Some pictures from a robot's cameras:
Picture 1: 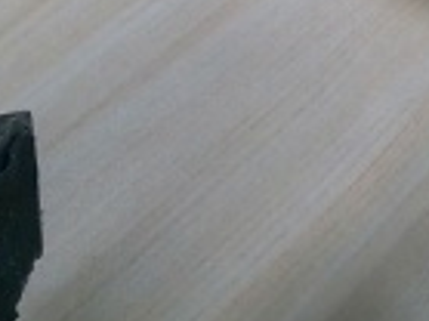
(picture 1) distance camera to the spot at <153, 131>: 13.7 cm
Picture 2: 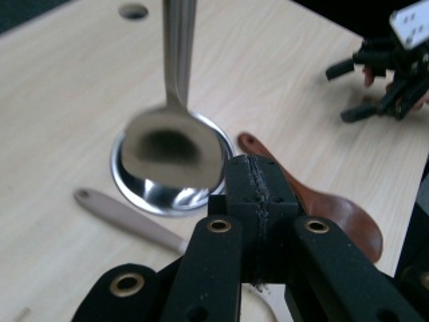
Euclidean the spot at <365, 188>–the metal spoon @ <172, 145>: 28.0 cm
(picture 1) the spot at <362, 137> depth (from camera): 14.1 cm
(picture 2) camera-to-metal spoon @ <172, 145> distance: 22.0 cm
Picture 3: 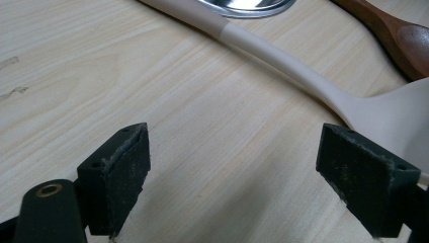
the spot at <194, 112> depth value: 14.2 cm
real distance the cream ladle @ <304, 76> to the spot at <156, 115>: 10.5 cm
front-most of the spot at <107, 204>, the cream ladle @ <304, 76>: the spot at <107, 204>
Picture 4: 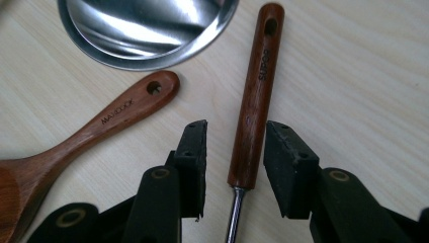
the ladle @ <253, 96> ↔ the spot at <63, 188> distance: 14.8 cm
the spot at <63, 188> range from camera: 15.5 cm
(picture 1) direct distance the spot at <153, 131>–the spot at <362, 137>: 4.4 cm
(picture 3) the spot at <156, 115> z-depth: 13.7 cm
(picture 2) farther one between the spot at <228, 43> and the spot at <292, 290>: the spot at <228, 43>
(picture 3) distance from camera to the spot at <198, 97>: 14.8 cm
